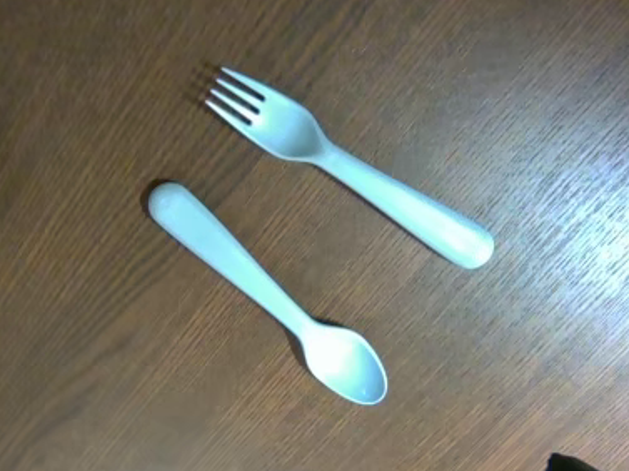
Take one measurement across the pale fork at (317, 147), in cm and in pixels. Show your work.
Real size ≈ 15.9 cm
Opposite edges: (214, 86), (492, 252)
Size in the image = sqrt((492 - 214)^2 + (252 - 86)^2) = 324 px
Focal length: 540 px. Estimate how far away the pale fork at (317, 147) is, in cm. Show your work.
Distance from the camera = focal length * real size / size in the image = 540 * 15.9 / 324 = 26.5 cm
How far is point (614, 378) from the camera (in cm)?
30.8
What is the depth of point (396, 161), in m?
0.26
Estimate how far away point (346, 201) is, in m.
0.27
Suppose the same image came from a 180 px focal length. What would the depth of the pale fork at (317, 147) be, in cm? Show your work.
Distance from the camera = focal length * real size / size in the image = 180 * 15.9 / 324 = 8.8 cm
